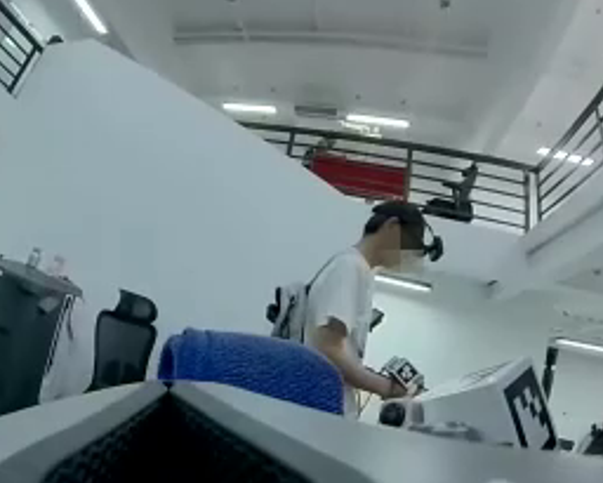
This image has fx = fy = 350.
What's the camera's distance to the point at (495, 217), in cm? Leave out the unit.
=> 429.0
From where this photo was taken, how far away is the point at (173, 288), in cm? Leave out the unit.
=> 224.4
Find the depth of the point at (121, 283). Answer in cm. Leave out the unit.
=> 224.4
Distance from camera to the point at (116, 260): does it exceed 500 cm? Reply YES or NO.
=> NO
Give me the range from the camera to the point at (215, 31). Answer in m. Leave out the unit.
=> 5.699
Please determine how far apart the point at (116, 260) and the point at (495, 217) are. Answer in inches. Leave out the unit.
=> 162.0
